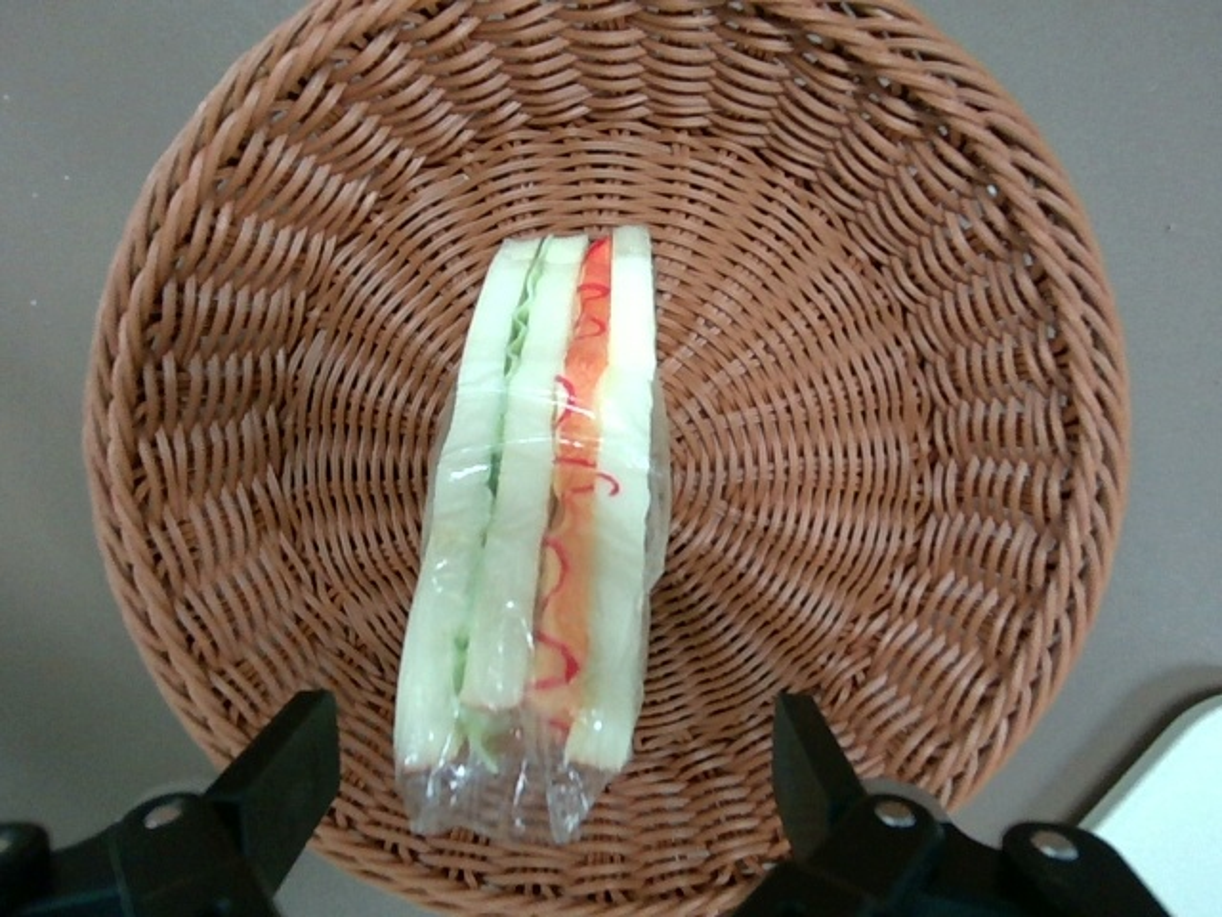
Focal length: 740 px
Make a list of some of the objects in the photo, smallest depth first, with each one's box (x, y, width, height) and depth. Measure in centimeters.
wrapped sandwich: [393, 227, 275, 614]; 14.4 cm
brown wicker basket: [86, 0, 1042, 917]; 24.3 cm
white plastic object: [1083, 695, 139, 222]; 28.4 cm

